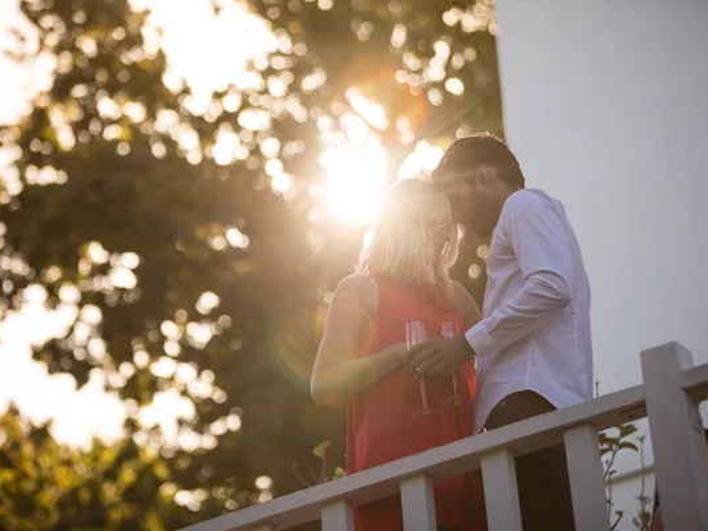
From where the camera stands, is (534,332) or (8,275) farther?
(8,275)

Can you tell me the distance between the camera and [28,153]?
11.6m

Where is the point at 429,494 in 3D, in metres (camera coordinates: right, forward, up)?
(0.19, 2.67, -0.58)

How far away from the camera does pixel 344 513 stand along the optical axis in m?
2.79

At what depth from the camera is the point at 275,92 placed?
1199cm

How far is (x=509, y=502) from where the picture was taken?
2500 mm

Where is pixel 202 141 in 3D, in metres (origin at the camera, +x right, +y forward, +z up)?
(-1.65, 11.44, 1.36)

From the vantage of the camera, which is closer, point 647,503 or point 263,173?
point 647,503

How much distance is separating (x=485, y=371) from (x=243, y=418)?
23.7 feet

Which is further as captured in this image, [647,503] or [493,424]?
[647,503]

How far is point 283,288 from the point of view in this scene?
10313mm

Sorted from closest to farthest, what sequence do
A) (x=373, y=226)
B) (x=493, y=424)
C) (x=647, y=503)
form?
(x=493, y=424), (x=373, y=226), (x=647, y=503)

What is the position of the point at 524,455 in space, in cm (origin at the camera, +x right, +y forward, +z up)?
(46, 285, -52)

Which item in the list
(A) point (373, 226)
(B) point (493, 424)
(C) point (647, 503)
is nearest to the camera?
(B) point (493, 424)

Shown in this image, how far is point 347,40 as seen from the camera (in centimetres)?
1200

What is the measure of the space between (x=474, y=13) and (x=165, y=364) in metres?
5.49

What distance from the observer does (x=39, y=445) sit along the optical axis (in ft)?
50.5

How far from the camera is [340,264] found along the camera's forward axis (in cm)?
1030

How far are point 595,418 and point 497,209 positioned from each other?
3.59 feet

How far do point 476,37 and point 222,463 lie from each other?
224 inches

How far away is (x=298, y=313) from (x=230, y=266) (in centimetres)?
92

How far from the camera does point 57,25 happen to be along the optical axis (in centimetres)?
1199

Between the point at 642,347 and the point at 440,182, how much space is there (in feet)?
7.57
